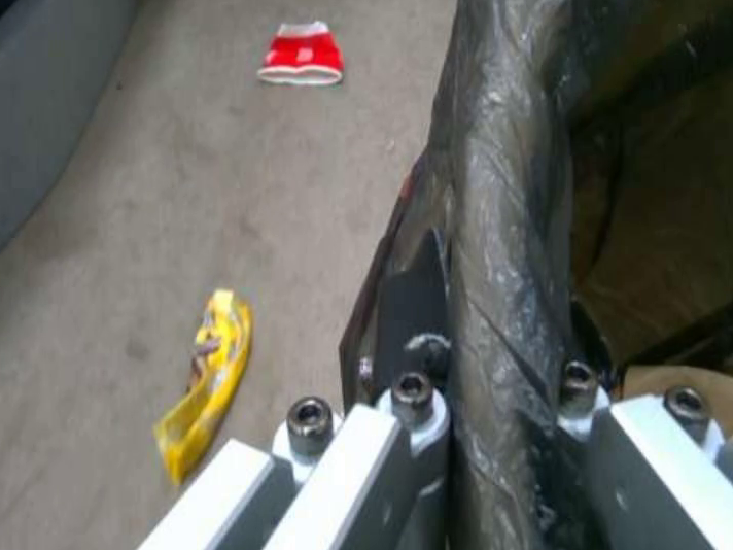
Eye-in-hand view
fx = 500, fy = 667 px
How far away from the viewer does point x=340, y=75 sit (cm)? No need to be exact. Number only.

100

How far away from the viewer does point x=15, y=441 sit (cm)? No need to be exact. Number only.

61

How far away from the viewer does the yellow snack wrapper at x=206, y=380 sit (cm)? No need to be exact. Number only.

60

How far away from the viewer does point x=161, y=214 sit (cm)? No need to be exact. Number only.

82

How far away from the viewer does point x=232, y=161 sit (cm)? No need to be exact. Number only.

89

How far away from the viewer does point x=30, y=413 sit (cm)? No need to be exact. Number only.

62

